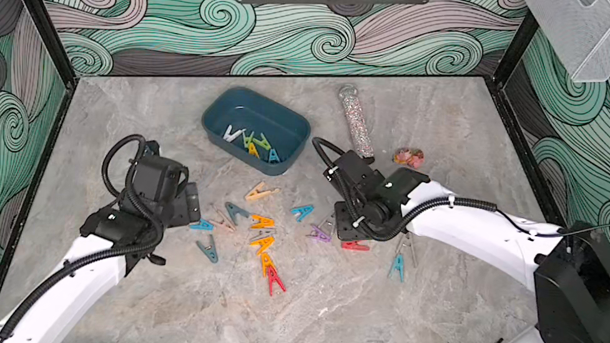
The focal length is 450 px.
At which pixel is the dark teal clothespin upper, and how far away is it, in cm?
(233, 210), 96.8 cm
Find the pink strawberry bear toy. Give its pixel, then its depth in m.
(414, 157), 1.025 m
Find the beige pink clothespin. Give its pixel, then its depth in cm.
(225, 223), 94.7 cm
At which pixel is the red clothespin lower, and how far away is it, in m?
(273, 277), 0.879 m
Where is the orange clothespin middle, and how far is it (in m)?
(262, 244), 0.924 m
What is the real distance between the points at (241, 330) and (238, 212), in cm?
23.8
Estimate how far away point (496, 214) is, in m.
0.527
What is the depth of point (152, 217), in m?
0.623
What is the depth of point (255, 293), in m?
0.869
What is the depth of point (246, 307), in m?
0.852
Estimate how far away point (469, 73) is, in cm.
126.9
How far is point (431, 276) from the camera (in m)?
0.888
